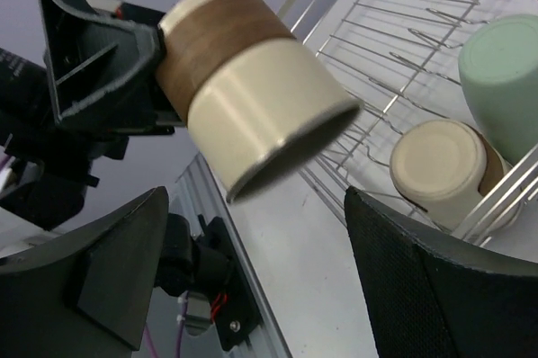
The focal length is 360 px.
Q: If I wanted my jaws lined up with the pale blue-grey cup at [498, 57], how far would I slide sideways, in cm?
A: 15.3 cm right or so.
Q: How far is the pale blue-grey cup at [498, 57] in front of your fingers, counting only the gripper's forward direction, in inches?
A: 4.0 in in the pointing direction.
